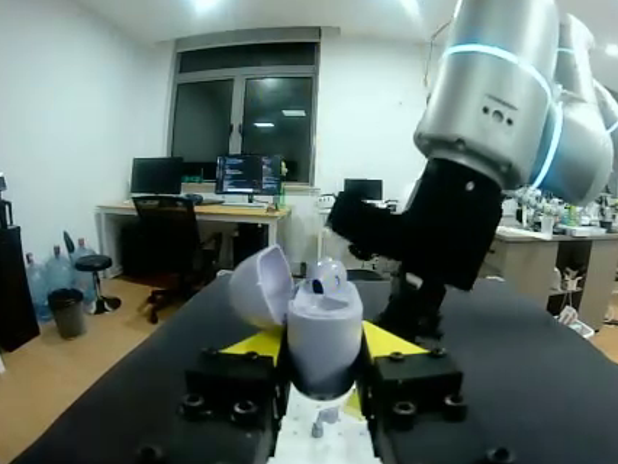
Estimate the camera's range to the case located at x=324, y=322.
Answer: 0.09 m
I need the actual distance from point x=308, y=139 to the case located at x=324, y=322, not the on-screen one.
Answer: 2.92 m
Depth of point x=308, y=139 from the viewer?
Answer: 2.86 m
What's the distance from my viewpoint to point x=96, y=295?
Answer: 1.82 m
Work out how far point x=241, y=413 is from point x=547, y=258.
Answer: 1.72 m
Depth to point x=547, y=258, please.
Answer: 1.24 m
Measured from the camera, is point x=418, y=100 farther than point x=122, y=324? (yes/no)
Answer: yes
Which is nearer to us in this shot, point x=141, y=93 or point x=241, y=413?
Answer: point x=241, y=413
